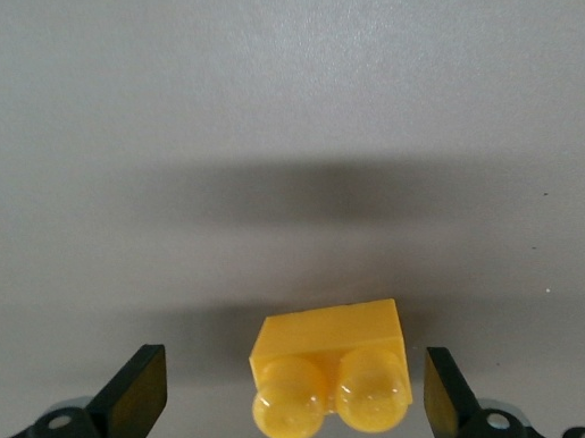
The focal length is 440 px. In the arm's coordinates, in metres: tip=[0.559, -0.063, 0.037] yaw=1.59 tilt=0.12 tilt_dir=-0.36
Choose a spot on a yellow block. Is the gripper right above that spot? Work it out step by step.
Yellow block: at (325, 361)
Spot straight below the gripper: (303, 322)
Error right in the image: about 0.010 m
Error up in the image: about -0.008 m
Image right, in the arm's axes = (cos(yaw), sin(yaw)) = (cos(1.59), sin(1.59)) = (-0.019, 1.000)
Image up, in the arm's axes = (-sin(yaw), cos(yaw)) = (-1.000, -0.019)
Move = error right * image right + error up * image up = 0.010 * (-0.019, 1.000) + (-0.008) * (-1.000, -0.019) = (0.008, 0.010) m
New position = tip + move = (0.559, -0.063) + (0.008, 0.010) = (0.567, -0.053) m
Distance to move = sqrt(0.008^2 + 0.010^2) = 0.013 m
Lined up (within 0.02 m)? 0.013 < 0.02, so yes
